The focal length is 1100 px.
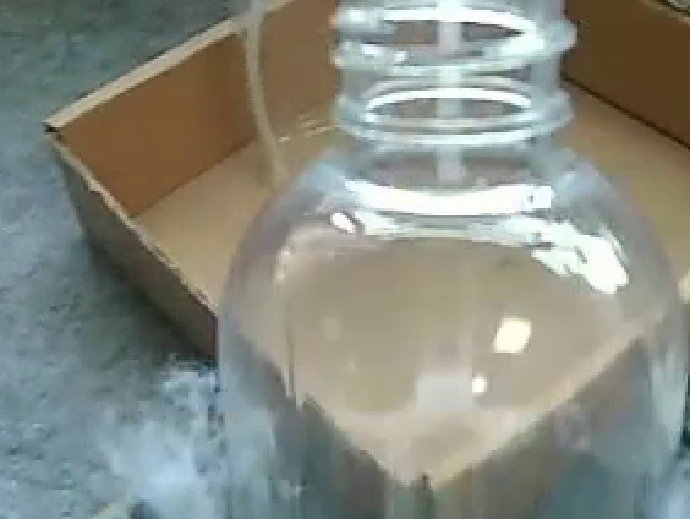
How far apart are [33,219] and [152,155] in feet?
0.148

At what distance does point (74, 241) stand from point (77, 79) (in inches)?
3.05

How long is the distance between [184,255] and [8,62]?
0.123 m

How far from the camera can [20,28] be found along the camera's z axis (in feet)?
1.293

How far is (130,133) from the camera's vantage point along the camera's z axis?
0.986ft

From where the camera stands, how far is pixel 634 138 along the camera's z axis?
0.325 m

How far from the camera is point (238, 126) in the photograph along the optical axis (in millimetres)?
325

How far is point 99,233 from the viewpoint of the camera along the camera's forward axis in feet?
0.989

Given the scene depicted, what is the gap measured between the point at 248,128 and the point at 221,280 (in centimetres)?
5.4

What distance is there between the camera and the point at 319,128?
12.85 inches

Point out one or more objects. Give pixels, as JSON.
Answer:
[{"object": "open-necked bottle", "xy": [451, 297]}]

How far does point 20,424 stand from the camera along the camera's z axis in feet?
0.897

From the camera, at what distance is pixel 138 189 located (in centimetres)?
31.3

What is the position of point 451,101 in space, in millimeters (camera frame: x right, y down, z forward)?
(11, -16, 111)

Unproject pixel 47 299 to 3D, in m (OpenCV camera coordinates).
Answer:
(-0.082, 0.011, 0.303)
